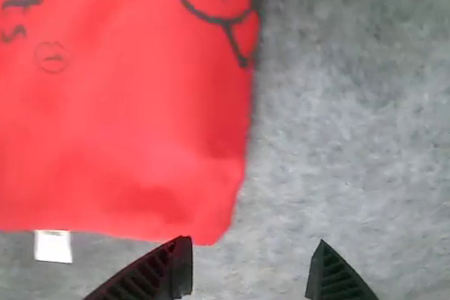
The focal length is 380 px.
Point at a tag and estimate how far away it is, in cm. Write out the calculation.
Pixel: (52, 245)
Edge pixels: (34, 247), (71, 247)
Size in the image = 71 - 34 = 37 px
True size: about 1.9 cm
Distance = focal length * true size / size in the image = 380 * 1.9 / 37 = 19.5 cm
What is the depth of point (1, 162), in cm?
17.6
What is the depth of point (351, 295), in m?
0.101
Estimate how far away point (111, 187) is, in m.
0.182
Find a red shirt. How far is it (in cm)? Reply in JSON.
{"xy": [90, 110], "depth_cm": 16.4}
